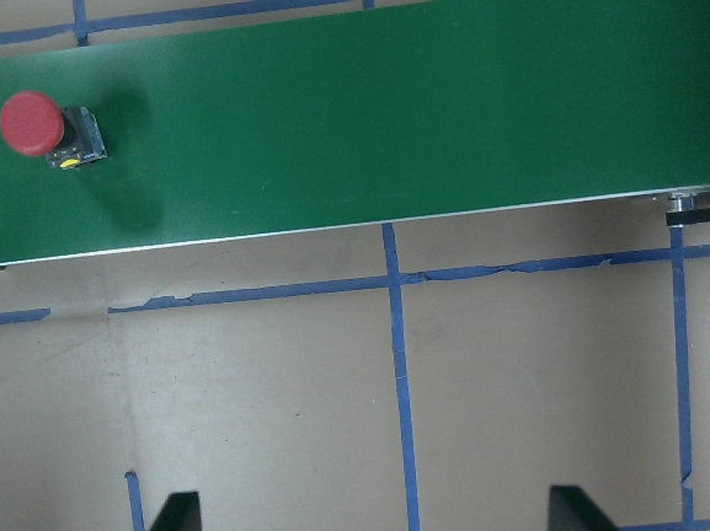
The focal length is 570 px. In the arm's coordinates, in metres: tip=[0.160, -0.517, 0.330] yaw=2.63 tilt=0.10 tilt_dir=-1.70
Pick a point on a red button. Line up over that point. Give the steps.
Red button: at (32, 119)
Spot straight below the gripper: (359, 355)
Offset right in the image ≈ -0.204 m
Offset up in the image ≈ 0.171 m
Image right, in the arm's axes = (cos(yaw), sin(yaw)) = (cos(2.63), sin(2.63)) = (-0.872, 0.490)
Image up, in the arm's axes = (-sin(yaw), cos(yaw)) = (-0.490, -0.872)
Move = offset right · image right + offset up · image up = -0.204 · (-0.872, 0.490) + 0.171 · (-0.490, -0.872) = (0.094, -0.249) m
New position = tip + move = (0.160, -0.517) + (0.094, -0.249) = (0.254, -0.766) m
Length of the move = √(0.094² + (-0.249)²) = 0.266 m
Already lined up (within 0.02 m)? 0.266 ≥ 0.02, so no
